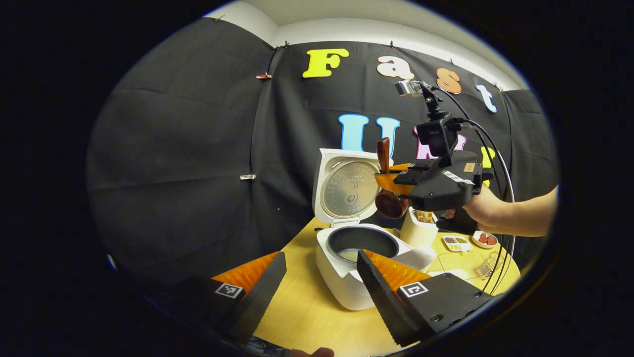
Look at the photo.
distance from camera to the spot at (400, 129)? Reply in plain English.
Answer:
Seen from the camera, the spot at (400, 129) lies at a depth of 70.8 cm.
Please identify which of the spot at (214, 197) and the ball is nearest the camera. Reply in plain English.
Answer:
This photo doesn't show any ball.
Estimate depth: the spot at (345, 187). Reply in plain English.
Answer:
The image puts the spot at (345, 187) at a depth of 43.6 cm.
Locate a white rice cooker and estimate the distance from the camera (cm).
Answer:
(342, 277), 26.2 cm
